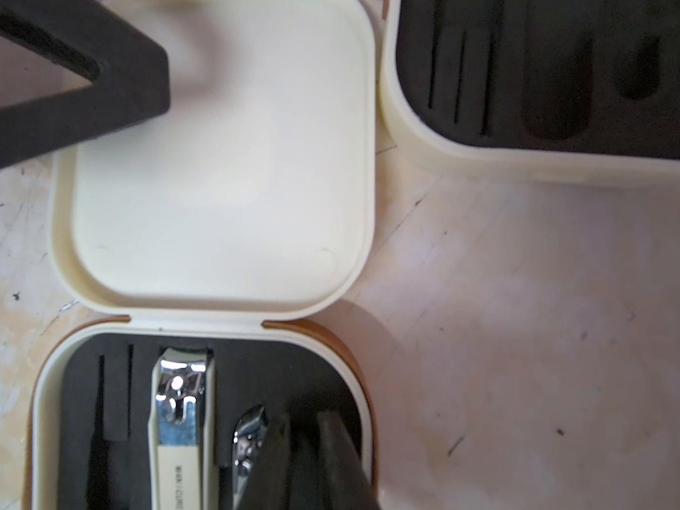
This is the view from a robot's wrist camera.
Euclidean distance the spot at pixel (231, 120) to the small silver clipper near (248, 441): 95 mm.
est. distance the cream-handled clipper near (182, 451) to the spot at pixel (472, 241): 112 mm.
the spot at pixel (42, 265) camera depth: 109 mm.
